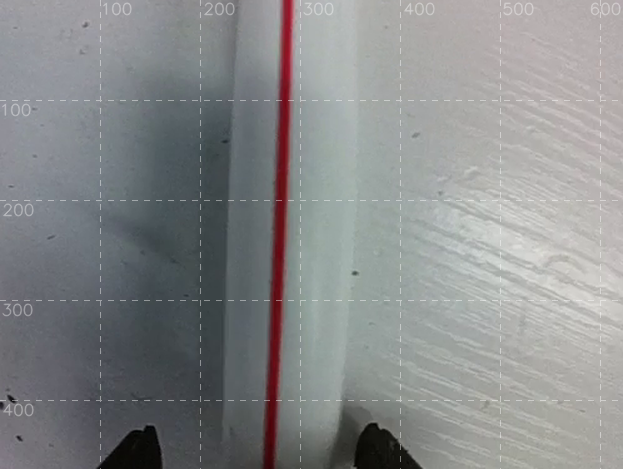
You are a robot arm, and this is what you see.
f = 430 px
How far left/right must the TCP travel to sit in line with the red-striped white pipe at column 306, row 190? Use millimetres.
right by 9
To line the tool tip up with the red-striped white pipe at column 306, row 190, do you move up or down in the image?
up
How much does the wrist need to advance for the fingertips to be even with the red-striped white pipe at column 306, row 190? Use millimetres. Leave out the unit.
26
